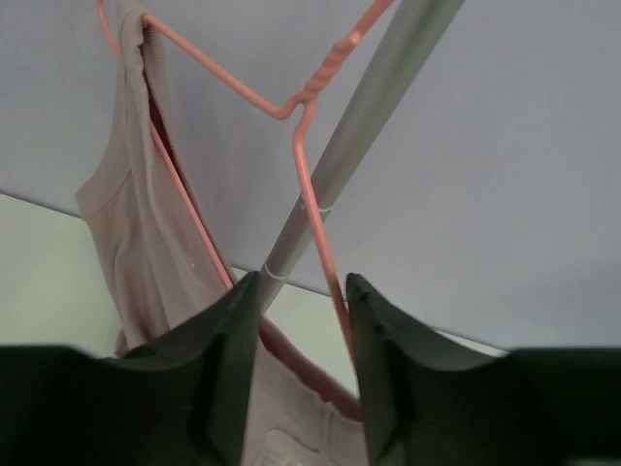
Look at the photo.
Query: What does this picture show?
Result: A dark two-fingered gripper is close to a pink wire hanger with a piece of pinkish-beige fabric draped on it, next to a grey pole.
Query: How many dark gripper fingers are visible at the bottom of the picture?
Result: Two gripper fingers.
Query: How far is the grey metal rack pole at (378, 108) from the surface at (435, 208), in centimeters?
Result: 27.3 cm
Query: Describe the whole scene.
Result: A pinkish-beige piece of fabric hangs from a pink wire hanger on the left, and a smooth grey pole runs diagonally behind the hanger. Two dark gripper fingers reach in from the bottom corners, with part of the hanger between their tips. The background is a plain grey surface with a paler area below it.
